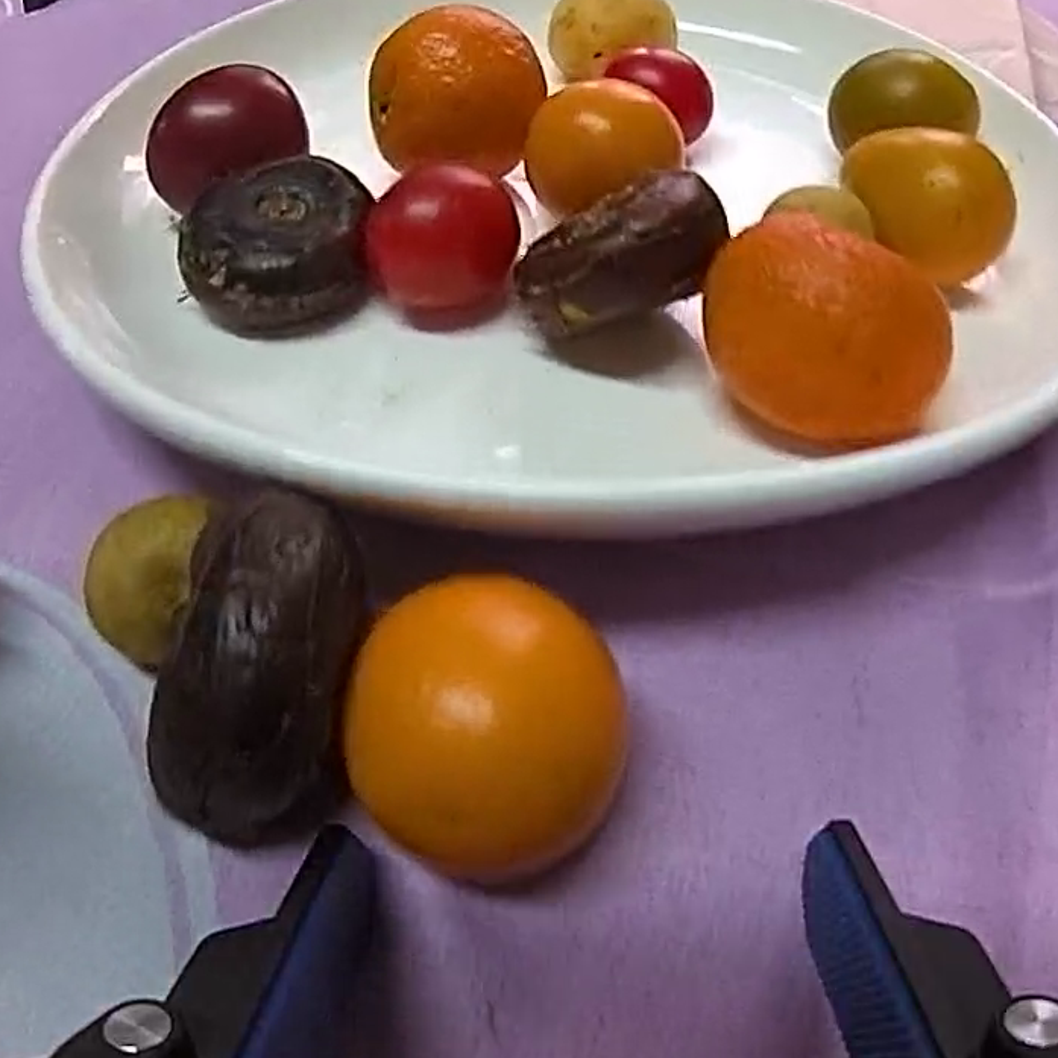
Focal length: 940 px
Prompt: To swap the orange located at <483, 708> and the yellow-green fruit located at <137, 571>, which way should someone at the camera slide the yellow-green fruit located at <137, 571>, left or right?
A) left B) right
Response: B

Prompt: Scanning the photo from left to right, which object comes up first: the orange located at <483, 708> or the yellow-green fruit located at <137, 571>?
A) the yellow-green fruit B) the orange
Response: A

